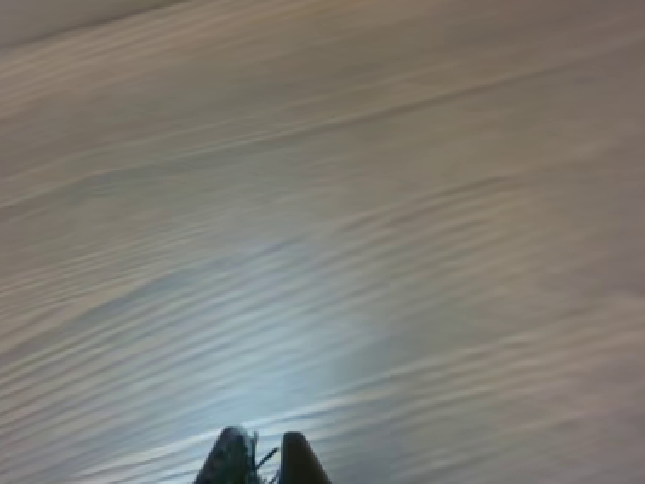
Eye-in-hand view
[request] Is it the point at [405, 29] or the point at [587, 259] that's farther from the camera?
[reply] point at [405, 29]
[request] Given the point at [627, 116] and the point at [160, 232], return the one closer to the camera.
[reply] point at [160, 232]
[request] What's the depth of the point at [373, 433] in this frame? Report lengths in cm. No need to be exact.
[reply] 38
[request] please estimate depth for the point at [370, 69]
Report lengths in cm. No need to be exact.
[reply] 49
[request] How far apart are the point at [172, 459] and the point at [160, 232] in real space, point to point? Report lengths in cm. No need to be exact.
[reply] 17
